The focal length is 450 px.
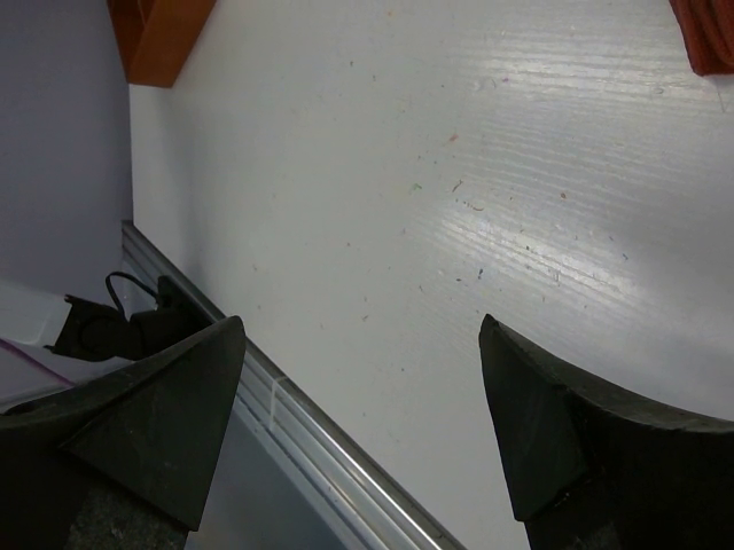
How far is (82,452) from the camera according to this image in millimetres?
68

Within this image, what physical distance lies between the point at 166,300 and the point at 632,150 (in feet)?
1.964

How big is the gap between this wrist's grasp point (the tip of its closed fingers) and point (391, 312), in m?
0.165

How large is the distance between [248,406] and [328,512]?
152 mm

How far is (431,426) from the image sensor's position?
0.986ft

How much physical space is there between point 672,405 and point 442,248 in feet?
0.458

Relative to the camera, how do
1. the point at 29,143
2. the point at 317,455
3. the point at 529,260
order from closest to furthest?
the point at 529,260
the point at 317,455
the point at 29,143

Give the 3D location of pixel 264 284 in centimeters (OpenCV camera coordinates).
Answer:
(-10.9, 1.2, 44.0)

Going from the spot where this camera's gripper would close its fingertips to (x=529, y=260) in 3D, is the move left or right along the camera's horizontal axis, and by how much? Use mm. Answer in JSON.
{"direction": "right", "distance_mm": 84}

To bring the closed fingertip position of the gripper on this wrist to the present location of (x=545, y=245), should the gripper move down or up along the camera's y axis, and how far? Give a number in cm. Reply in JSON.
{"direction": "up", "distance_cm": 3.2}

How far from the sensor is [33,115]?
0.623 metres

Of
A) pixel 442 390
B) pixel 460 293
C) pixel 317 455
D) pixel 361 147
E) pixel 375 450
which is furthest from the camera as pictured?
pixel 317 455

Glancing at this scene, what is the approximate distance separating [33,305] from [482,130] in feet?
1.565

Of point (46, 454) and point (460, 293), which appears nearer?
point (46, 454)

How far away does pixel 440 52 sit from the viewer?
254mm

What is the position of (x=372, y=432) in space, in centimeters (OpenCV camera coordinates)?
(-0.3, 12.4, 34.8)

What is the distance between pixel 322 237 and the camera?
0.360 meters

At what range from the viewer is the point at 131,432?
8.1cm

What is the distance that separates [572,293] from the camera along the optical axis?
21.8cm

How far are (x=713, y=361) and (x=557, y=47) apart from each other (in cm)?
15.2

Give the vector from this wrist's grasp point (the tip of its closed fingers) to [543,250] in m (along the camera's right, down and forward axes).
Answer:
(0.089, -0.030, 0.077)

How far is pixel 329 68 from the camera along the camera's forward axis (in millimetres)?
325

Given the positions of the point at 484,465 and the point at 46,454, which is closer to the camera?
the point at 46,454

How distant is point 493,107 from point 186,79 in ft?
1.355

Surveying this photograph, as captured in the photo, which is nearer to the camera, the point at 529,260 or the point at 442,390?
the point at 529,260

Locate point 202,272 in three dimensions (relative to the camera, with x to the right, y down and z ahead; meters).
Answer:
(-0.213, -0.001, 0.551)

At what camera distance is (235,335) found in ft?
0.458
